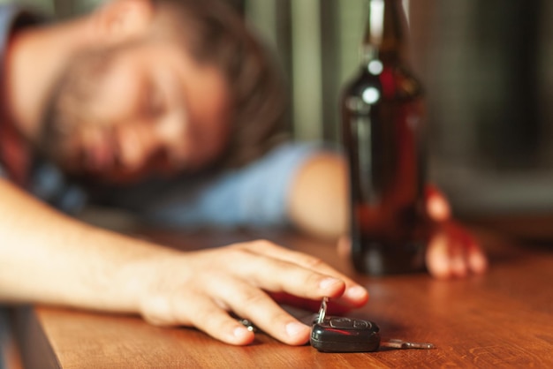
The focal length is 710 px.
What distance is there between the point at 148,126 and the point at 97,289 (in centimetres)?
65

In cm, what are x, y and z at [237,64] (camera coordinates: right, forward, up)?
(-8, 152, 26)

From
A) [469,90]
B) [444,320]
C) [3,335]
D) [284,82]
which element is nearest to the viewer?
[444,320]

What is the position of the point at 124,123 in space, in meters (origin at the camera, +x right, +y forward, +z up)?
(-0.29, 1.36, 0.12)

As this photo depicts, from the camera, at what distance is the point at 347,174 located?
2.97 feet

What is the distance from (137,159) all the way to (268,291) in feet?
2.47

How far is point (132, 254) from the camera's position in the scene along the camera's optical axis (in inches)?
30.3

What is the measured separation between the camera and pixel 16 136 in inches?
61.5

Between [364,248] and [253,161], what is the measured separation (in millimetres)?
792

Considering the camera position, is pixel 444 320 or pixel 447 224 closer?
pixel 444 320

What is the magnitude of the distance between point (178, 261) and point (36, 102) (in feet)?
3.04

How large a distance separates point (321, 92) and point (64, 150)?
171 centimetres

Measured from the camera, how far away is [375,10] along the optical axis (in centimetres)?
87

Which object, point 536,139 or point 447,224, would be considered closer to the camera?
point 447,224

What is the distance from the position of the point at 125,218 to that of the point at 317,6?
4.80 feet

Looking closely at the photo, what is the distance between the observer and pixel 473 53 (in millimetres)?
3508

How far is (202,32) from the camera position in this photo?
1.46 m

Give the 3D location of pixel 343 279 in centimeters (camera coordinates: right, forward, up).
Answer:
(6, 63, -9)

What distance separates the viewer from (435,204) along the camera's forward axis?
3.21ft

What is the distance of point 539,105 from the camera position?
358cm

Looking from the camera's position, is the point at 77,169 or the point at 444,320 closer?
the point at 444,320

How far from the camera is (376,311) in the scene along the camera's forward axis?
0.71 m

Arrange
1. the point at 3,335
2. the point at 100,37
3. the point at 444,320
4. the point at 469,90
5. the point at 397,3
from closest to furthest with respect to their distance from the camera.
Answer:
the point at 444,320 < the point at 397,3 < the point at 3,335 < the point at 100,37 < the point at 469,90
